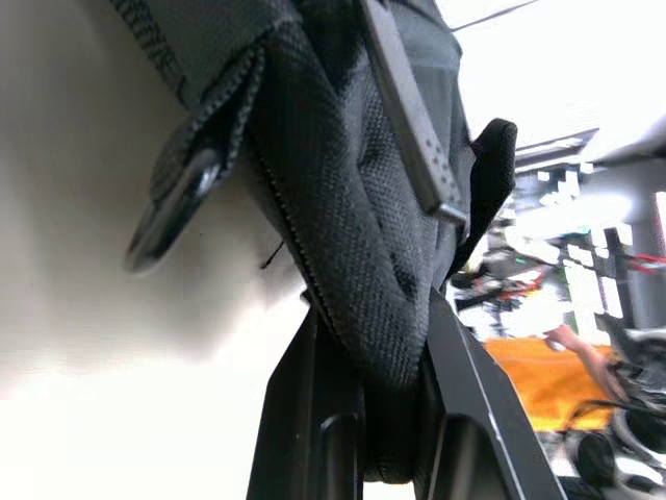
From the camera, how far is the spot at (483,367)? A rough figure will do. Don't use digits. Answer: six centimetres
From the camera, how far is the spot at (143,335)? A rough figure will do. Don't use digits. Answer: eleven centimetres
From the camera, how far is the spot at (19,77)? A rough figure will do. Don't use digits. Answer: nine centimetres
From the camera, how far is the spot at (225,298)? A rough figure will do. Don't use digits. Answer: thirteen centimetres
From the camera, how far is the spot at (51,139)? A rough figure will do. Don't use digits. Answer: nine centimetres
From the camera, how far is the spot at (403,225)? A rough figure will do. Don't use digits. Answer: seven centimetres
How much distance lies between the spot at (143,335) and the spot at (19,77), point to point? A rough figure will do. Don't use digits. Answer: six centimetres
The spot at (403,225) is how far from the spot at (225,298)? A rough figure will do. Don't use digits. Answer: eight centimetres
